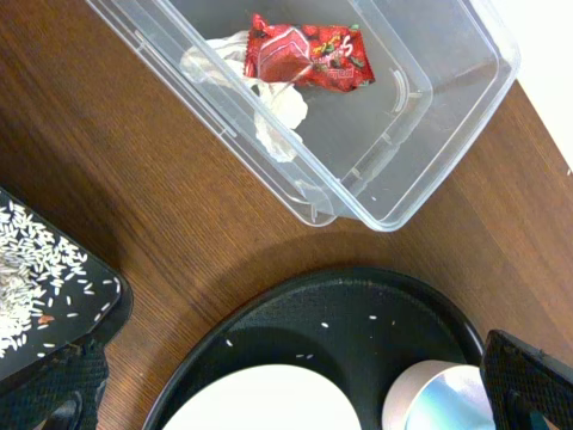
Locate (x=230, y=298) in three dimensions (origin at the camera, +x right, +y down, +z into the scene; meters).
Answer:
(-0.045, 0.068, 0.319)

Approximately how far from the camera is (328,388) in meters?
0.33

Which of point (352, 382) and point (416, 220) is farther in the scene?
point (416, 220)

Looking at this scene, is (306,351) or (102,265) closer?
(102,265)

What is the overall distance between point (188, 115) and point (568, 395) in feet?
0.96

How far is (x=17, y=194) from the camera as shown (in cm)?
26.7

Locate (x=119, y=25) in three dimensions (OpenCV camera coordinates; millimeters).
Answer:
(-122, -138, 285)

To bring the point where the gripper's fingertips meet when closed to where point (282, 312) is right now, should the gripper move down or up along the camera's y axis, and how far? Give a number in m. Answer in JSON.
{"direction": "down", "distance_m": 0.049}

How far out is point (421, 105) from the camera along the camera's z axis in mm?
366

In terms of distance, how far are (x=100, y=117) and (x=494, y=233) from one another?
40.0cm

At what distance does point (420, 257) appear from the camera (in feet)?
1.26

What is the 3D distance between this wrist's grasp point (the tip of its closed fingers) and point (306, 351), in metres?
0.26

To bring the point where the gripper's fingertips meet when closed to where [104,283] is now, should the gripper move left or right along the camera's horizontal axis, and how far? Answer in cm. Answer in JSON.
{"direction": "left", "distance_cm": 13.2}

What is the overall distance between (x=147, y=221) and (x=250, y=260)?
87 mm

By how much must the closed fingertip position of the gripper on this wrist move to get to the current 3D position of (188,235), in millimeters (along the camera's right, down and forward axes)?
(-79, -18, 211)

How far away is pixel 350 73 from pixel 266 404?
289 millimetres

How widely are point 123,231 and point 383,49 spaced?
0.28m

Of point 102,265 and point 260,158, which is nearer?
point 102,265

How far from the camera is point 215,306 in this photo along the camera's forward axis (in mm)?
314

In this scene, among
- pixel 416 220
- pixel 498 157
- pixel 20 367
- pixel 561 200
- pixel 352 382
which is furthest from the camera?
pixel 561 200

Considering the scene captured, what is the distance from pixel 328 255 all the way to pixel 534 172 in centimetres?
28.1

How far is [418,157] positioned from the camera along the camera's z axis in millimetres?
298

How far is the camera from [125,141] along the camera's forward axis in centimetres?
29.0

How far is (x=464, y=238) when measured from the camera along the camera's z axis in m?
0.41

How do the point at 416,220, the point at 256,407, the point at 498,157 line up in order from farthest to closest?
the point at 498,157, the point at 416,220, the point at 256,407

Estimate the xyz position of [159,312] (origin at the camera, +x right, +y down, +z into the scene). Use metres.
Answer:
(-0.097, 0.075, 0.299)

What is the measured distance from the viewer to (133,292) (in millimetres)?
291
